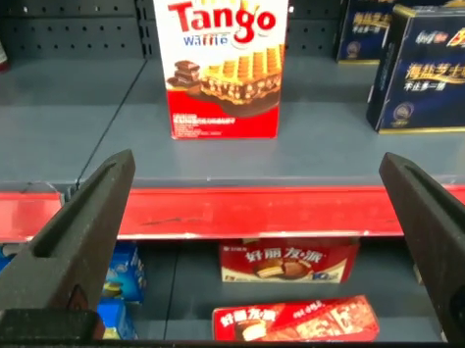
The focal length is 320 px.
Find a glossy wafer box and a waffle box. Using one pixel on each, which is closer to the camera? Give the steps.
Glossy wafer box: pixel (339, 320), depth: about 45.6 cm
Waffle box: pixel (222, 30), depth: about 23.7 cm
Depths: 23.7 < 45.6
Answer: waffle box
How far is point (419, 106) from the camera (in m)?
0.28
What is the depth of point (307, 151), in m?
0.28
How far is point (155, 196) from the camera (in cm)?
24.4
